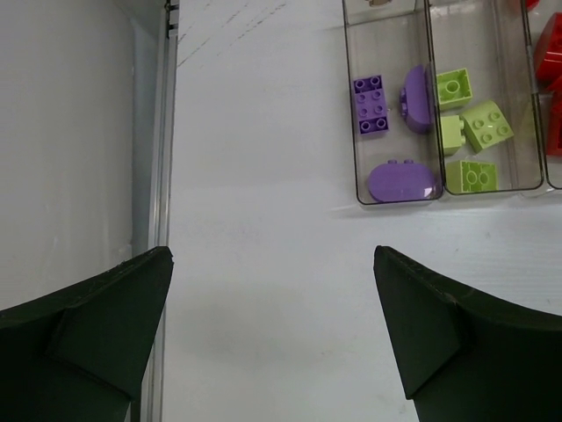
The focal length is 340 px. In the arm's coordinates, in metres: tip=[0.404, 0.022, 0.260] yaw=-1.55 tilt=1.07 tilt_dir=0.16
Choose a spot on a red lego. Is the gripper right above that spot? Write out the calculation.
Red lego: at (549, 46)
Spot straight below the gripper: (334, 263)
Offset right in the picture ≈ 0.209 m
Offset up in the picture ≈ 0.193 m
Picture right, in the arm's axes = (cos(yaw), sin(yaw)) = (cos(-1.55), sin(-1.55)) = (0.021, -1.000)
Picture up, in the arm's axes = (-sin(yaw), cos(yaw)) = (1.000, 0.021)
Move = offset right × picture right + offset up × picture up = 0.209 × (0.021, -1.000) + 0.193 × (1.000, 0.021) = (0.197, -0.205) m
Target = tip + move = (0.404, 0.022) + (0.197, -0.205) = (0.601, -0.183) m
Distance to move = √(0.197² + (-0.205)²) = 0.284 m
Lined up (within 0.02 m)? 0.284 ≥ 0.02, so no
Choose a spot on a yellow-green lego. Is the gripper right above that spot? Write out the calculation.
Yellow-green lego: at (486, 127)
Spot straight below the gripper: (334, 263)
Offset right in the picture ≈ 0.158 m
Offset up in the picture ≈ 0.129 m
Picture right, in the arm's axes = (cos(yaw), sin(yaw)) = (cos(-1.55), sin(-1.55)) = (0.021, -1.000)
Picture up, in the arm's axes = (-sin(yaw), cos(yaw)) = (1.000, 0.021)
Move = offset right × picture right + offset up × picture up = 0.158 × (0.021, -1.000) + 0.129 × (1.000, 0.021) = (0.132, -0.155) m
Target = tip + move = (0.404, 0.022) + (0.132, -0.155) = (0.536, -0.133) m
Distance to move = √(0.132² + (-0.155)²) = 0.204 m
Lined up (within 0.02 m)? 0.204 ≥ 0.02, so no
